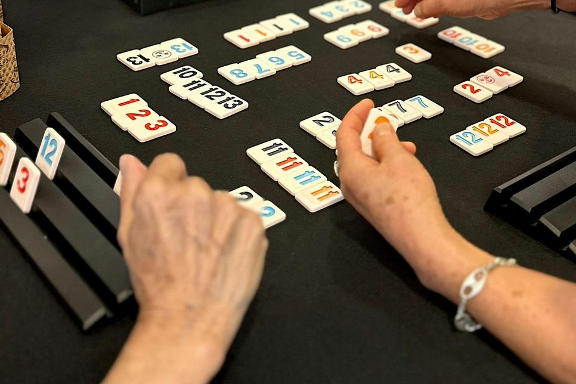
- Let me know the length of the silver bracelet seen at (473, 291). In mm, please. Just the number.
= 63
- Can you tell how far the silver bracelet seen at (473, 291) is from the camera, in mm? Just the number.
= 752
